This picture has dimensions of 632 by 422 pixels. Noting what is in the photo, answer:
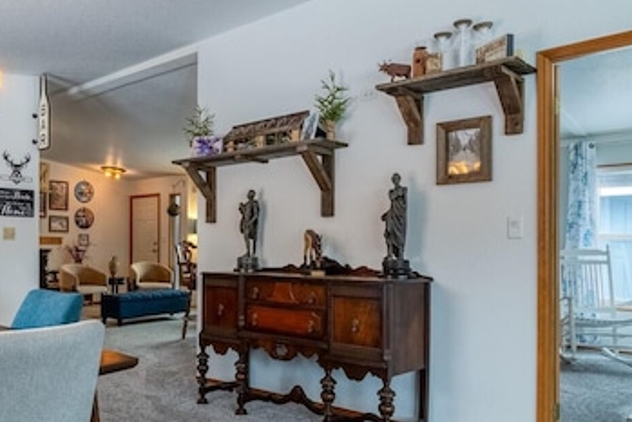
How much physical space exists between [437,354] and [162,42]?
2976 mm

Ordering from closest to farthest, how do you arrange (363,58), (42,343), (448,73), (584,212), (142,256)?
(42,343) → (448,73) → (363,58) → (584,212) → (142,256)

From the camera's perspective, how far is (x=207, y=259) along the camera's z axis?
4.43 metres

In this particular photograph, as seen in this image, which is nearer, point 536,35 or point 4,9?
point 536,35

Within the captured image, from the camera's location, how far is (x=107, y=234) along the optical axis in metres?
10.8

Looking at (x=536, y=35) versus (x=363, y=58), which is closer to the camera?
(x=536, y=35)

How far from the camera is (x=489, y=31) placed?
10.6 feet

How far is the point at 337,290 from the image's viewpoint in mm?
3191

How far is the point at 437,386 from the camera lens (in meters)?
3.34

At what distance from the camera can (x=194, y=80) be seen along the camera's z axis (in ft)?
19.0

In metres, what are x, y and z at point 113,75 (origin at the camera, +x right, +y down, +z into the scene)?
(-1.82, -1.21, 5.36)

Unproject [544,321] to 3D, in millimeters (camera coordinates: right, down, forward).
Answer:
(1057, 529, 3006)

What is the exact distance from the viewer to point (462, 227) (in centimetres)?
329

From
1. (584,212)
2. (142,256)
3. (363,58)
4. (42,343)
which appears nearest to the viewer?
(42,343)

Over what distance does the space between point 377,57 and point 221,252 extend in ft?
5.63

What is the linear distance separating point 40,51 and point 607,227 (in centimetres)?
571

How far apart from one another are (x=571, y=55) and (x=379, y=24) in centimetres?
108

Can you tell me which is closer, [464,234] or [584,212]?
[464,234]

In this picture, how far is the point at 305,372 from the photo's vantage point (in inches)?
153

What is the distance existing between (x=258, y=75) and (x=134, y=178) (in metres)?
7.49

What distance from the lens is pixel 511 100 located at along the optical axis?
3092mm

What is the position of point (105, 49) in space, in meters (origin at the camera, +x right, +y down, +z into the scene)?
(-1.64, -1.25, 4.67)

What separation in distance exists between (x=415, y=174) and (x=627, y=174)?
4.07 meters
